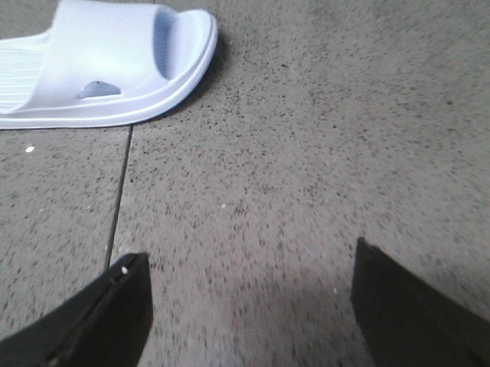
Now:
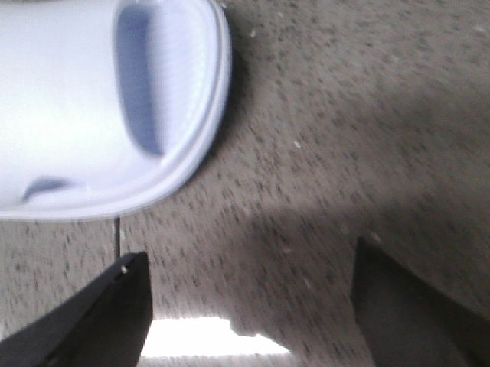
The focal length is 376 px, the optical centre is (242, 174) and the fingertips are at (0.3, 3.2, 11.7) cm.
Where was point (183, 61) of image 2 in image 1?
[188, 38]
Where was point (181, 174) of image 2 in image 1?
[179, 92]
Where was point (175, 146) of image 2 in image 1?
[179, 73]
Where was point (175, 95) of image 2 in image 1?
[182, 52]
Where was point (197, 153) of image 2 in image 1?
[192, 81]
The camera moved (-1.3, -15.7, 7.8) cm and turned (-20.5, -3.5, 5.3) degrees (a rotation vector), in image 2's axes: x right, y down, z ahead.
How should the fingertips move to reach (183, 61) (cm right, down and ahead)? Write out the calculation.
Match in image 1: (188, 38)
Lens distortion: small
Without the rotation = (188, 38) rotated by (20.5, 3.5, -5.3) degrees = (180, -137)
Disparity in y = -137 − 61 = -198 px
Pixels from centre = -137 − 174 = -311 px
Depth = (focal length × move down − pixels from centre × move ahead) ÷ disparity = (376 × (-15.7) − (-311) × 7.8) ÷ (-198) = (-5903.2 − (-2425.8)) ÷ (-198) = -3477.4 ÷ (-198) = 17.6 cm
Right of the camera = (x − centre x) × depth ÷ focal length = (183 − 242) × 17.6 ÷ 376 = -2.8 cm
Down from the camera = (y − centre y) × depth ÷ focal length = (61 − 174) × 17.6 ÷ 376 = -5.3 cm
Offset = (right, down, depth) − fingertips = (-2.8, -5.3, 17.6) − (0.3, 3.2, 11.7) = (-3.1, -8.5, 5.9) cm
Would closing now pinch that exact spot? no
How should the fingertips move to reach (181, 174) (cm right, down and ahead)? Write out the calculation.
Match in image 1: (179, 92)
Lens distortion: small
Without the rotation = (179, 92) rotated by (20.5, 3.5, -5.3) degrees = (179, -60)
Disparity in y = -60 − 174 = -234 px
Pixels from centre = -60 − 174 = -234 px
Depth = (focal length × move down − pixels from centre × move ahead) ÷ disparity = (376 × (-15.7) − (-234) × 7.8) ÷ (-234) = (-5903.2 − (-1825.2)) ÷ (-234) = -4078 ÷ (-234) = 17.4 cm
Right of the camera = (x − centre x) × depth ÷ focal length = (181 − 242) × 17.4 ÷ 376 = -2.8 cm
Down from the camera = (y − centre y) × depth ÷ focal length = (174 − 174) × 17.4 ÷ 376 = 0.0 cm
Offset = (right, down, depth) − fingertips = (-2.8, 0.0, 17.4) − (0.3, 3.2, 11.7) = (-3.1, -3.2, 5.7) cm
Would closing now pinch that exact spot? no
